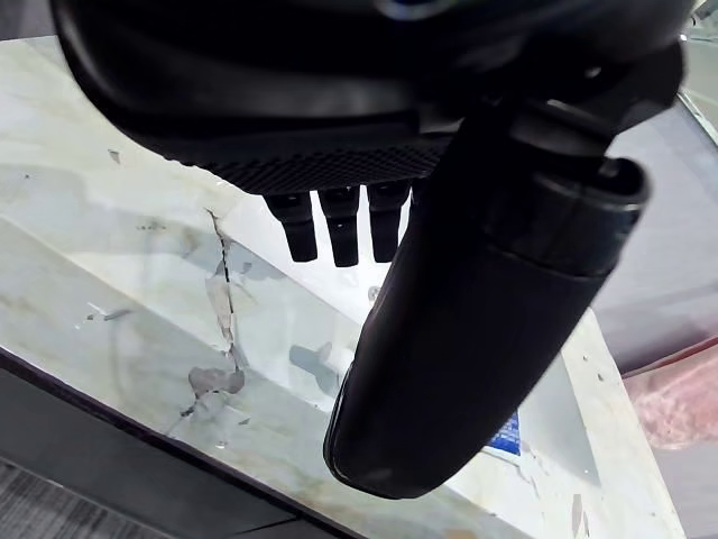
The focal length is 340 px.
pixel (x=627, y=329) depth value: 70.4cm
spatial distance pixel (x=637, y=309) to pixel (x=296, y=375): 71.0cm
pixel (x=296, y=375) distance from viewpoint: 24.9cm
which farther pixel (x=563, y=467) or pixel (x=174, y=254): pixel (x=563, y=467)
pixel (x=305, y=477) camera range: 25.2cm
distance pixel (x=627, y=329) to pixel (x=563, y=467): 44.2cm
